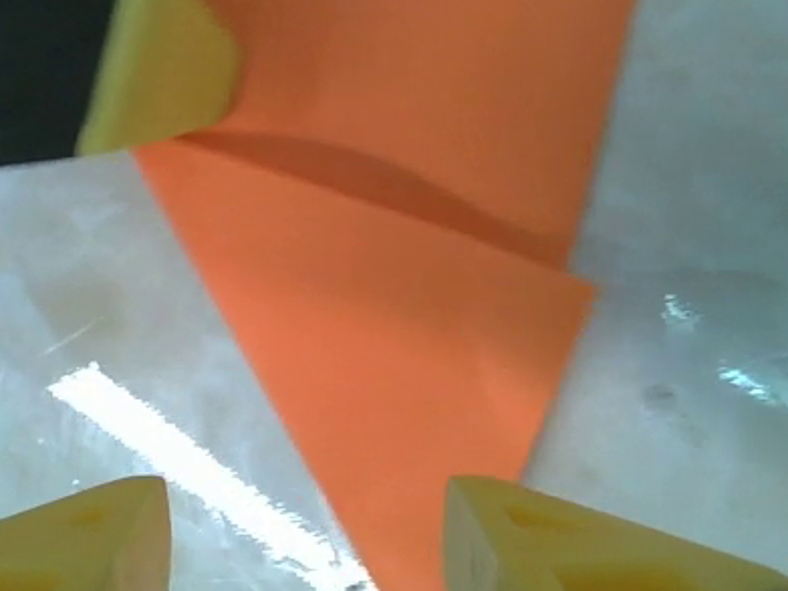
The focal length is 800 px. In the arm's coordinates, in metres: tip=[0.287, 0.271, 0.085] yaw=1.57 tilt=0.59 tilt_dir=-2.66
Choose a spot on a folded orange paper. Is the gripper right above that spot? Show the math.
Folded orange paper: at (422, 25)
Where the gripper would land: (415, 402)
Error right in the image ≈ 0.003 m
Error up in the image ≈ 0.080 m
Image right, in the arm's axes = (cos(yaw), sin(yaw)) = (cos(1.57), sin(1.57)) = (0.001, 1.000)
Image up, in the arm's axes = (-sin(yaw), cos(yaw)) = (-1.000, 0.001)
Move = error right × image right + error up × image up = 0.003 × (0.001, 1.000) + 0.080 × (-1.000, 0.001) = (-0.080, 0.003) m
Target = tip + move = (0.287, 0.271) + (-0.080, 0.003) = (0.207, 0.274) m
Length of the move = √((-0.080)² + 0.003²) = 0.080 m
Lined up (within 0.02 m)? 0.080 ≥ 0.02, so no
